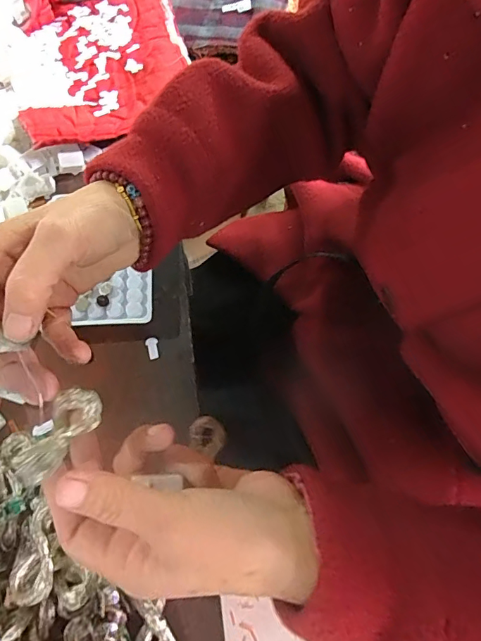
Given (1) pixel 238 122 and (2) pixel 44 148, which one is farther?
(2) pixel 44 148

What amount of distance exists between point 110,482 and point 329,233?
1.053ft

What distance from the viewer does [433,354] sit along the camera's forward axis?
28.0 cm

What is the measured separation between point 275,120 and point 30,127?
262 mm

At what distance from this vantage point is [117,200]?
0.752ft

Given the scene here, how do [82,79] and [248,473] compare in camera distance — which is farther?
[82,79]

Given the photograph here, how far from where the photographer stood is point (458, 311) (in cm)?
25.4

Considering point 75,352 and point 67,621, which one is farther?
point 67,621

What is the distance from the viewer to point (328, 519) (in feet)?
0.79

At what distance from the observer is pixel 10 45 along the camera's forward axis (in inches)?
17.40

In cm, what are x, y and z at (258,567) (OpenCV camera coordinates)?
(0.5, 10.8, 22.4)

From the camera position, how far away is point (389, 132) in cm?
30.3

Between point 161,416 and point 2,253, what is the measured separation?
0.600 ft

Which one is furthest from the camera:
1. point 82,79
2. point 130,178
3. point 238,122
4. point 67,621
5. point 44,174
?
point 82,79

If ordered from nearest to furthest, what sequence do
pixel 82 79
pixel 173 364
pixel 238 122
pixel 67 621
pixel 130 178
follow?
1. pixel 130 178
2. pixel 238 122
3. pixel 67 621
4. pixel 173 364
5. pixel 82 79

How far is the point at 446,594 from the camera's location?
23.3 centimetres

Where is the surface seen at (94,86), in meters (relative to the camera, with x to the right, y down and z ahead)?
(-0.165, -0.265, 0.456)

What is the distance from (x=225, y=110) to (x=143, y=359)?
20.0cm

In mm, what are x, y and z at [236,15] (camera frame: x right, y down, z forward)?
(-7, -619, 838)

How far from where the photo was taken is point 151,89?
0.46m

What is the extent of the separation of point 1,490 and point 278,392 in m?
0.25

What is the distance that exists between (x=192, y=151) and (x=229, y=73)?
0.06 metres

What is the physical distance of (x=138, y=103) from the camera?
0.45 m
